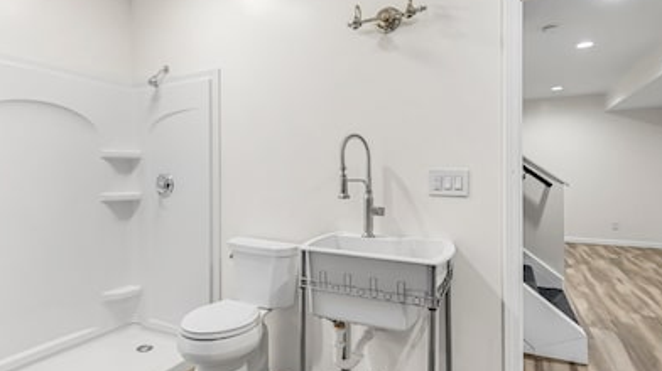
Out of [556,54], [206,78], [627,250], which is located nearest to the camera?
[206,78]

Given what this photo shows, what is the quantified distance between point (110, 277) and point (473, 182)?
2350 mm

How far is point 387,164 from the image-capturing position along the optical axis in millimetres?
2112

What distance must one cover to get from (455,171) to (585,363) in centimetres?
172

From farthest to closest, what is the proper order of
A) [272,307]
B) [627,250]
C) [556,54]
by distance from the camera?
[627,250] > [556,54] > [272,307]

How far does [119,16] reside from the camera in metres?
2.63

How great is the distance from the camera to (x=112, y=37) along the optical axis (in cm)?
258

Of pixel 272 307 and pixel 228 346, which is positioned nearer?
pixel 228 346

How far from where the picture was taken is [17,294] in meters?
2.04

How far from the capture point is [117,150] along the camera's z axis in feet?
8.49

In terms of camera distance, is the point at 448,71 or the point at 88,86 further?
the point at 88,86

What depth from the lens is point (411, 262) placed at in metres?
1.58

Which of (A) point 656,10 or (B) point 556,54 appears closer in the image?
(A) point 656,10

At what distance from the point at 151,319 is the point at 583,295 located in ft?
13.0

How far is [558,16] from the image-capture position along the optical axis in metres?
3.62

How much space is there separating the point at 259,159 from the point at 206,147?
1.32 feet

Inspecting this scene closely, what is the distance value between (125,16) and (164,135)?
97 centimetres

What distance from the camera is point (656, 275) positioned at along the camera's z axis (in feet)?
17.7

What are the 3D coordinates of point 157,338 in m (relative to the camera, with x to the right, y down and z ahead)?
(-1.20, 1.05, 2.60)

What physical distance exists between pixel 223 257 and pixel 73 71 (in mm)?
1553

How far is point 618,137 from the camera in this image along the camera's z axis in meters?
7.42

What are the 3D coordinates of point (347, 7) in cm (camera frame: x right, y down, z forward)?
(6, -95, 215)

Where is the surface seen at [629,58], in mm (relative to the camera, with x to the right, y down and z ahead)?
(3235, -1453, 5227)
